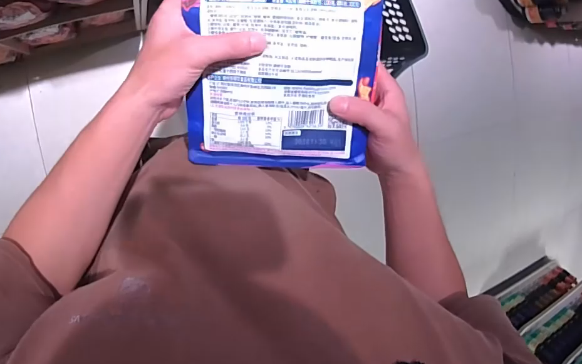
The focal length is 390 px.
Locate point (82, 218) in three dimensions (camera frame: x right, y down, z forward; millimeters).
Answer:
(-187, 33, 310)

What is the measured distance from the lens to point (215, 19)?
0.303 m

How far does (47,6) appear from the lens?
0.634 m

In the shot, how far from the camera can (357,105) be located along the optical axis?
341 millimetres

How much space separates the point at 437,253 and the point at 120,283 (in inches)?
13.24

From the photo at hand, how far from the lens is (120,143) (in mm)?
302

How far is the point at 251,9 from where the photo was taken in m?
0.297

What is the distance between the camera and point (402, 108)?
1.246ft

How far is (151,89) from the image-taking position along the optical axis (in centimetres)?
28.8

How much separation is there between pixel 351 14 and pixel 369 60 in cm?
4.7

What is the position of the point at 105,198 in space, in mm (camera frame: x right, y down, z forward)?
(-167, 15, 322)

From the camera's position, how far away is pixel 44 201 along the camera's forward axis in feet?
0.956

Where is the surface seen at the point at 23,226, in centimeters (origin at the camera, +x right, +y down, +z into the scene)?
(-24.4, 4.1, 29.0)

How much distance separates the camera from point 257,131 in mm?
357

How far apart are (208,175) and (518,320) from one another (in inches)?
113.81
